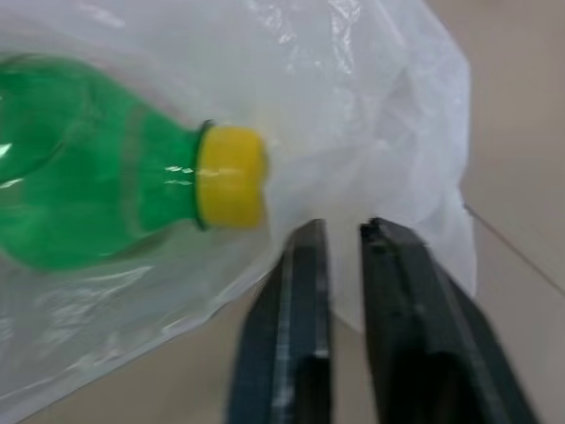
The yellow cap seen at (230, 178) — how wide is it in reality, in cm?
1.8
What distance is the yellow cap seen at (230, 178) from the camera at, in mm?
100
